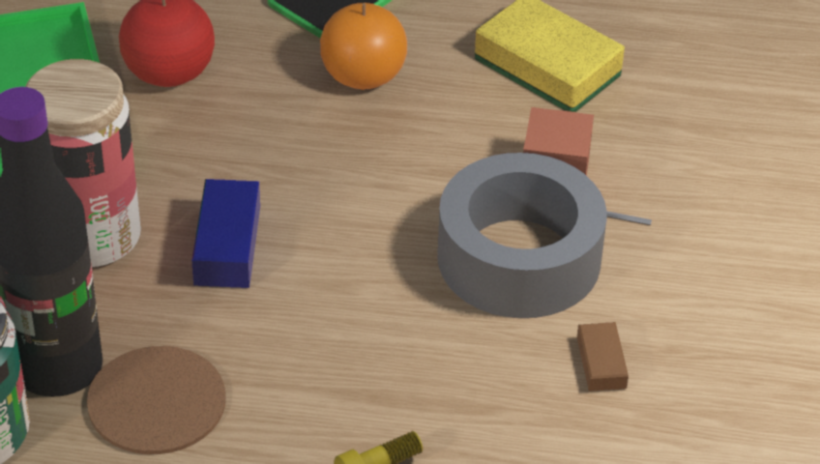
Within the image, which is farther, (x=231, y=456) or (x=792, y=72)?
(x=792, y=72)

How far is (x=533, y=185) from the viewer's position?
4.825ft

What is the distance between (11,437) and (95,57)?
384mm

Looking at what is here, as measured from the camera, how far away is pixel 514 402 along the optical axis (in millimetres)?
1376

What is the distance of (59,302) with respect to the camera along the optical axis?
1310 mm

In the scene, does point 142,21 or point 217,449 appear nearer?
point 217,449

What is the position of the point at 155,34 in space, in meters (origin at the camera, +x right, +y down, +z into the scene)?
(-0.189, -0.147, 1.544)

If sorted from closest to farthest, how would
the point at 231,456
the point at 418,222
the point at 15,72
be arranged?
the point at 231,456, the point at 418,222, the point at 15,72

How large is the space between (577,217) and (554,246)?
37mm

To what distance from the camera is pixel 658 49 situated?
1636mm

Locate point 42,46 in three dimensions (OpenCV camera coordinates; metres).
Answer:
(-0.286, -0.144, 1.618)

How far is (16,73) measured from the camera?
1.594m

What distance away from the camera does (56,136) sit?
1.368 m

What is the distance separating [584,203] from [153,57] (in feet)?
1.138

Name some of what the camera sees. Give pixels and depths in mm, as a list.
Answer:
- bolt (385, 451): 1319 mm
- sponge (549, 53): 1582 mm

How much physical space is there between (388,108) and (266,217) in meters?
0.147

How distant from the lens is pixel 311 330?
141.8 cm

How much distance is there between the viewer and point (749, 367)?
4.600ft
